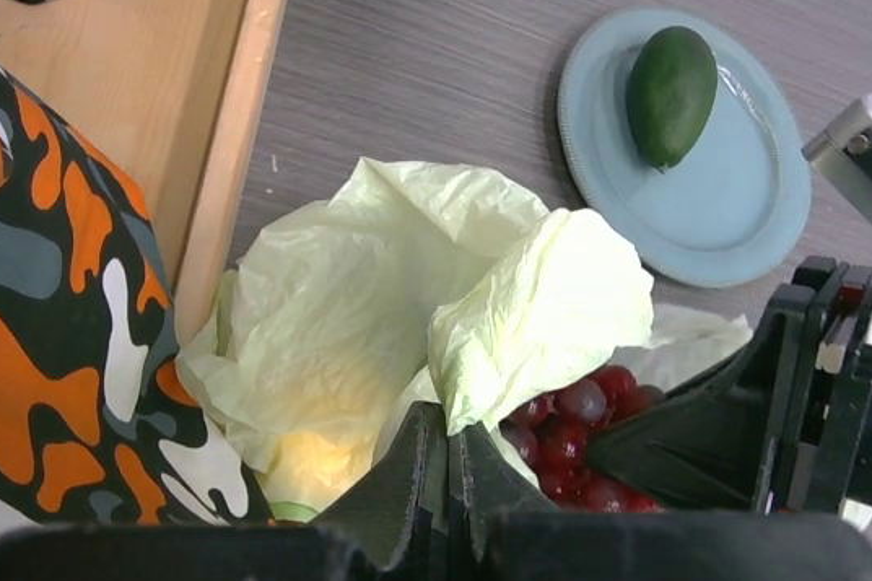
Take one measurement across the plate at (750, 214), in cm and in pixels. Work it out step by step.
Real size ≈ 22.0 cm
Edge pixels: (580, 37), (789, 252)
Apparent size = √((789 − 580)² + (252 − 37)²) = 300 px
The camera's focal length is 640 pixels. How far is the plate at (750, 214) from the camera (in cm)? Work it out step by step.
Depth = focal length × real size ÷ apparent size = 640 × 22.0 ÷ 300 = 46.9 cm
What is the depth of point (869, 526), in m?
0.468
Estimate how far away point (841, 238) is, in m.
0.519
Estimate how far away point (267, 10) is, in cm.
33.2
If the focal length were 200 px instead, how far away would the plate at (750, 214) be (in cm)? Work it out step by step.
Depth = focal length × real size ÷ apparent size = 200 × 22.0 ÷ 300 = 14.7 cm
